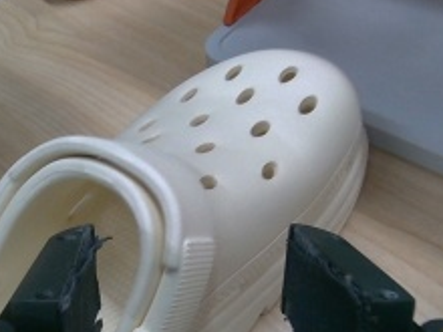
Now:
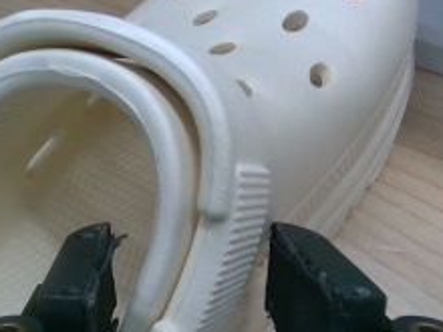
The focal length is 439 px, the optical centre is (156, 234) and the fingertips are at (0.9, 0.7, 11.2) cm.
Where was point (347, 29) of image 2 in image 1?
[296, 136]
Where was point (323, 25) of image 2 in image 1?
[279, 133]
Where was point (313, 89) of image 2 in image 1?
[263, 181]
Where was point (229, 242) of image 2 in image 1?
[179, 283]
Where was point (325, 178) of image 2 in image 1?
[274, 241]
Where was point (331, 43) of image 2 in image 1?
[282, 146]
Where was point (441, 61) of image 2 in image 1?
[398, 148]
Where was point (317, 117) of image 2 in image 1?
[263, 201]
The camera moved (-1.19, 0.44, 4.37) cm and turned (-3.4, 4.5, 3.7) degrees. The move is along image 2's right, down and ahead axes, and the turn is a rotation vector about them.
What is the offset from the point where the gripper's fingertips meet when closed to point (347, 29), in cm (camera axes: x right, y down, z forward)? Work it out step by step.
Same point in image 1: (296, 136)
Lens distortion: small
Without the rotation = (296, 136) rotated by (3.4, -4.5, -3.7) degrees = (253, 103)
Disparity in x = 253 - 347 = -94 px
Pixels from centre = 253 - 156 = 97 px
Depth = (focal length * move right - pixels from centre * move ahead) / disparity = (439 * (-1.19) - 97 * 4.37) / (-94) = (-522.41 - 423.89) / (-94) = -946.3 / (-94) = 10.1 cm
Right of the camera = (x - centre x) * depth / focal length = (347 - 156) * 10.1 / 439 = 4.4 cm
Down from the camera = (y - centre y) * depth / focal length = (29 - 234) * 10.1 / 439 = -4.7 cm
Offset = (right, down, depth) - fingertips = (4.4, -4.7, 10.1) - (0.9, 0.7, 11.2) = (3.5, -5.4, -1.1) cm
Is that point where the fingertips would close? no
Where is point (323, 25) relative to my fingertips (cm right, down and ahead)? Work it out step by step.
Same point in image 1: (279, 133)
Lens distortion: small
Without the rotation = (279, 133) rotated by (3.4, -4.5, -3.7) degrees = (237, 101)
Disparity in x = 237 - 323 = -86 px
Pixels from centre = 237 - 156 = 81 px
Depth = (focal length * move right - pixels from centre * move ahead) / disparity = (439 * (-1.19) - 81 * 4.37) / (-86) = (-522.41 - 353.97) / (-86) = -876.38 / (-86) = 10.2 cm
Right of the camera = (x - centre x) * depth / focal length = (323 - 156) * 10.2 / 439 = 3.9 cm
Down from the camera = (y - centre y) * depth / focal length = (25 - 234) * 10.2 / 439 = -4.9 cm
Offset = (right, down, depth) - fingertips = (3.9, -4.9, 10.2) - (0.9, 0.7, 11.2) = (3.0, -5.6, -1.0) cm
Is that point where the fingertips would close? no
